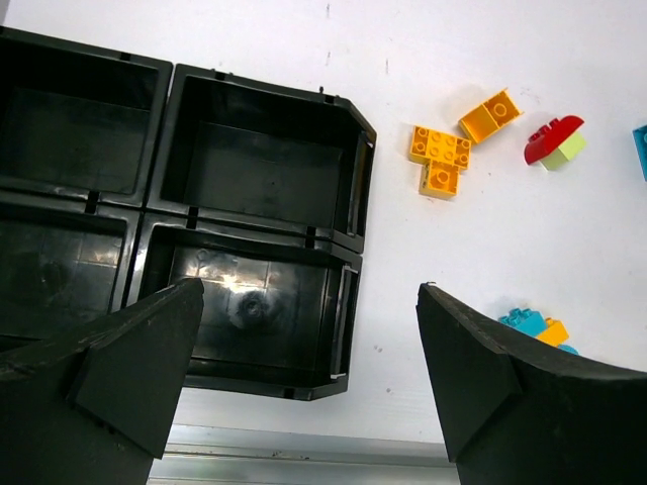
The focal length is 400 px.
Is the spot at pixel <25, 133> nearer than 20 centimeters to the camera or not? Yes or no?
no
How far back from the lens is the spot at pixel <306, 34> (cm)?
It's about 41.6 centimeters away.
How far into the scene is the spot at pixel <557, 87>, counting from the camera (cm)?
The camera is 46.2 centimeters from the spot at pixel <557, 87>.
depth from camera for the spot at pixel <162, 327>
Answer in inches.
It's 4.5 inches away.
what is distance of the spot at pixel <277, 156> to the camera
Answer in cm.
Looks like 39.2 centimeters.
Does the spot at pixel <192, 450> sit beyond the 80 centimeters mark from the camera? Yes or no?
no
